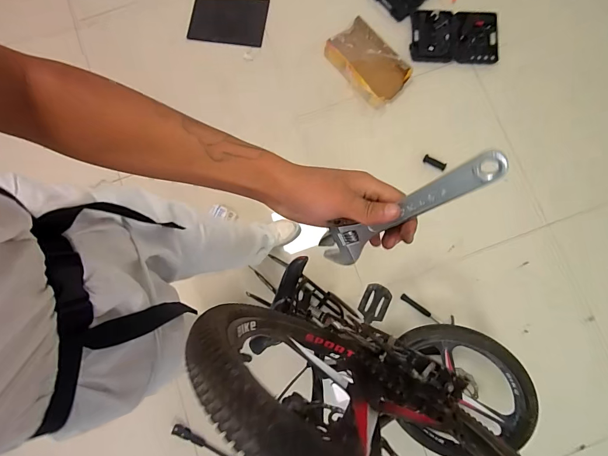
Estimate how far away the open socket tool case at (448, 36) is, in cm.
148.5
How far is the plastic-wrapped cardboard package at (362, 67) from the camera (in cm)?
141.5
